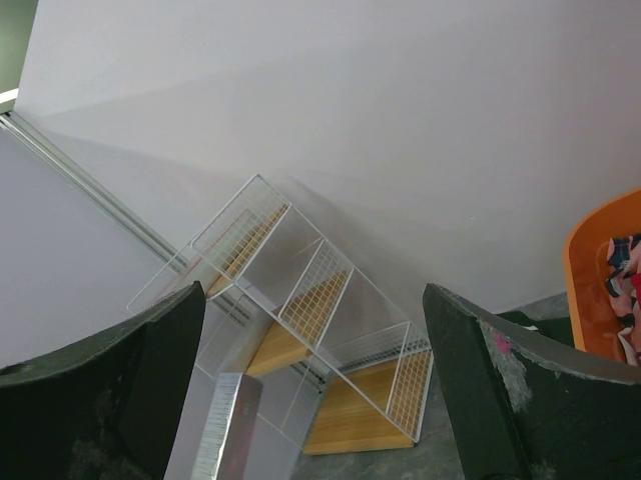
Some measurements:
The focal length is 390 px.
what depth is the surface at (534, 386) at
76 mm

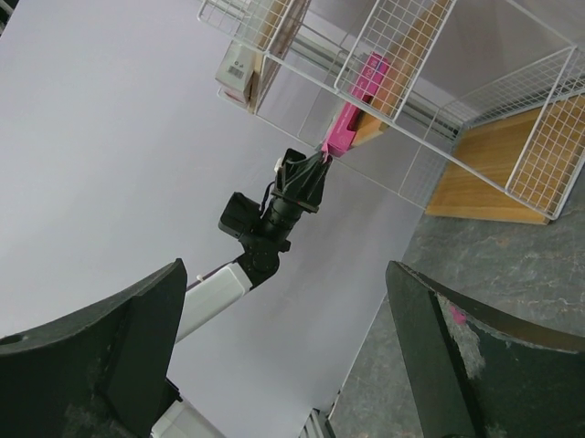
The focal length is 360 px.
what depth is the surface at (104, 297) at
744 mm

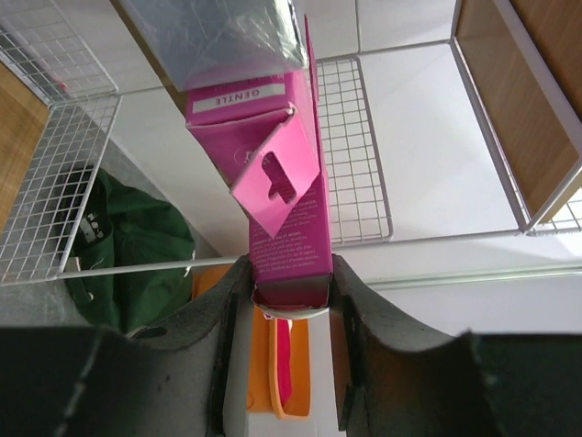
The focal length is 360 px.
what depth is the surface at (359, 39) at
364 mm

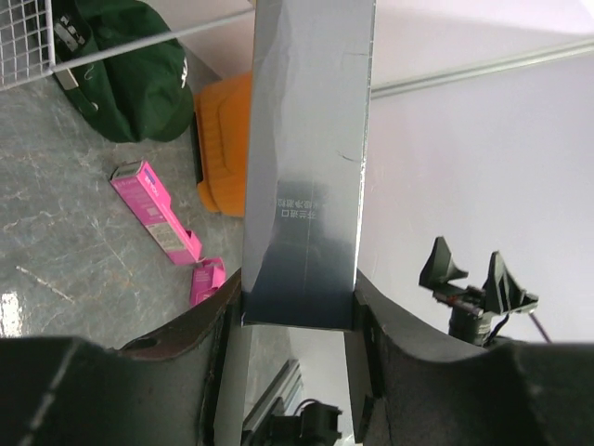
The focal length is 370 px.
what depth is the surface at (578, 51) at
905 mm

